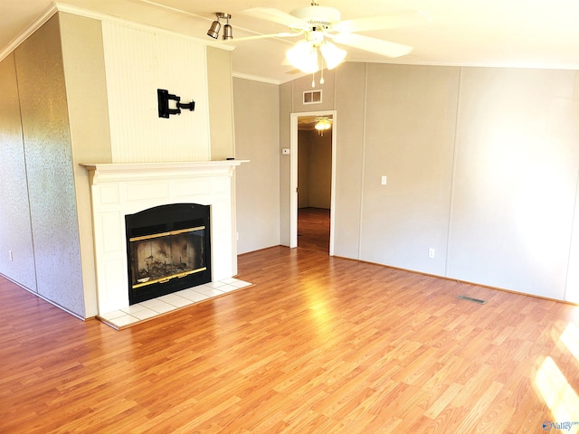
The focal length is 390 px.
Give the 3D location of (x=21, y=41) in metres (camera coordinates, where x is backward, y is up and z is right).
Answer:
(-3.86, 1.72, -2.62)

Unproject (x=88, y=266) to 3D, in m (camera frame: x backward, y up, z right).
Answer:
(-3.67, -0.46, -1.87)

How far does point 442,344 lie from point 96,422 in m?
2.60

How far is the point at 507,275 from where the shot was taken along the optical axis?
4.56 metres

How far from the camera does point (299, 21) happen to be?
221cm

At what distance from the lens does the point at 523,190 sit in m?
4.36

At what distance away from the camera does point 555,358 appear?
3051 millimetres

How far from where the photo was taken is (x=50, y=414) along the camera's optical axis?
2383mm

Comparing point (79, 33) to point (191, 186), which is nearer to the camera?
point (79, 33)

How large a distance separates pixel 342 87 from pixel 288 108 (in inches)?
41.3

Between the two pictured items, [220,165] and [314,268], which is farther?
[314,268]

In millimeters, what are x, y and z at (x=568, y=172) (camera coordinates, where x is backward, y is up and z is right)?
(-4090, 464, 2891)

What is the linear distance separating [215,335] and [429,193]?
320 centimetres

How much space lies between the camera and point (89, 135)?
11.7ft

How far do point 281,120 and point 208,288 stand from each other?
125 inches

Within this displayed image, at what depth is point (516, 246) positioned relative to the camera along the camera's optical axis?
4469 millimetres

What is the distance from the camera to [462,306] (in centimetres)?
412

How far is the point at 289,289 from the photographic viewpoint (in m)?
4.61

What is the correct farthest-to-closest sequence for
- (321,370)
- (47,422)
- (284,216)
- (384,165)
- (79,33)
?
(284,216), (384,165), (79,33), (321,370), (47,422)

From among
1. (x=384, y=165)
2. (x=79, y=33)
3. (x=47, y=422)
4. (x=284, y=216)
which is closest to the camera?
(x=47, y=422)

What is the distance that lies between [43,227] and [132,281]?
42.0 inches

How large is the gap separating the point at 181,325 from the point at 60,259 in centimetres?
142

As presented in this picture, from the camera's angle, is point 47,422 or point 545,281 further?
point 545,281
